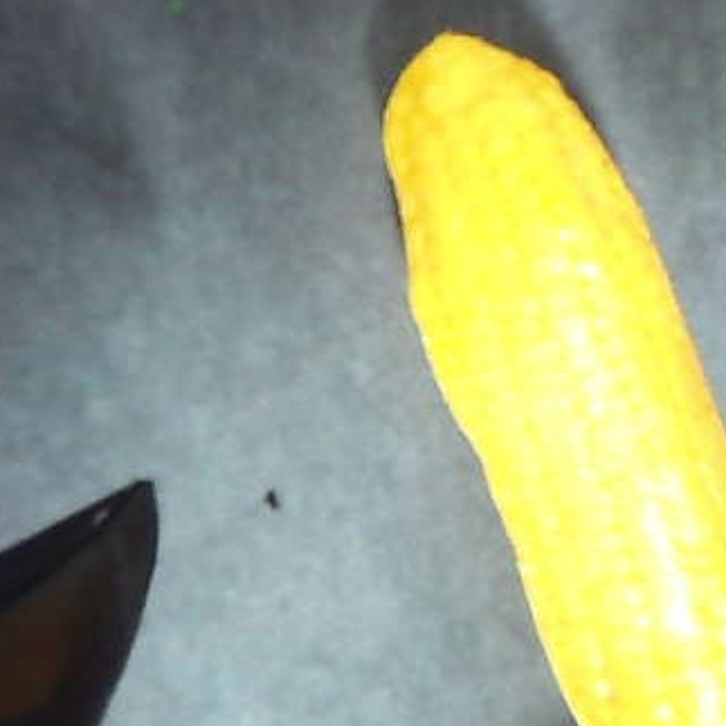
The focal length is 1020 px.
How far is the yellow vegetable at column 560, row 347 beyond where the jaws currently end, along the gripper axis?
3.5 centimetres
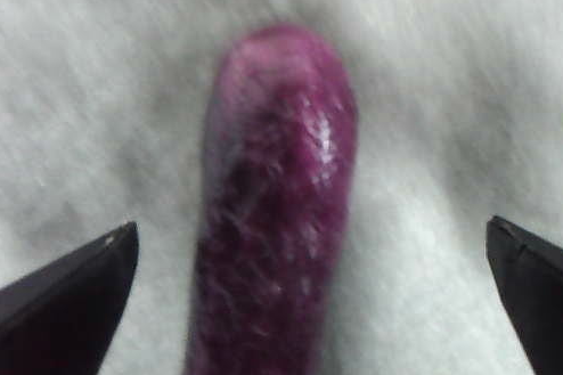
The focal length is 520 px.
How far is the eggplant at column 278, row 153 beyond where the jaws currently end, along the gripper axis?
0.7 centimetres
